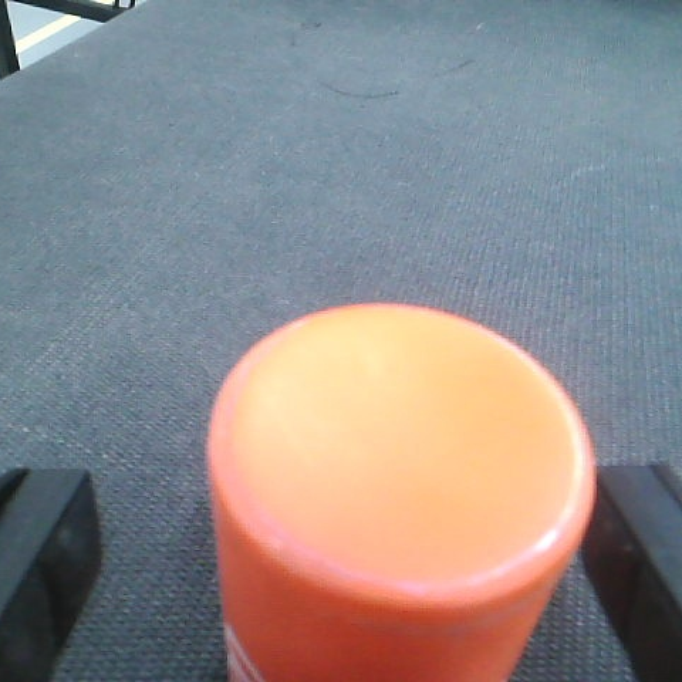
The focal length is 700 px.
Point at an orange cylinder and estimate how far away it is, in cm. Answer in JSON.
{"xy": [402, 462], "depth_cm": 7.7}
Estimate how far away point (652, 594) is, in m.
0.080
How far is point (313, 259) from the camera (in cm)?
22.5
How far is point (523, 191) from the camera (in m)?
0.263
